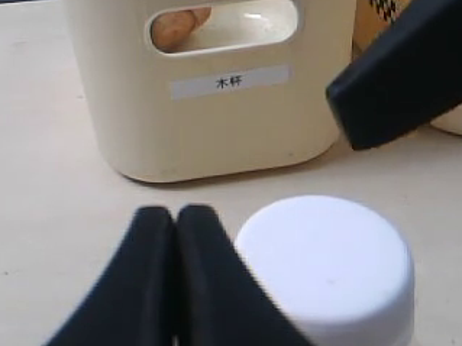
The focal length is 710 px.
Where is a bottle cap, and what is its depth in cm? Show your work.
Pixel: (329, 278)
Endpoints: (272, 203), (409, 340)
Size in pixels = √((409 - 272)² + (340 - 203)²) = 194 px
True size ≈ 5.0 cm
Depth = focal length × true size / size in pixels = 710 × 5.0 / 194 = 18.3 cm
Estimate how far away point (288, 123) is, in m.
0.428
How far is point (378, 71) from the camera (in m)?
0.201
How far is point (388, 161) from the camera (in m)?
0.445
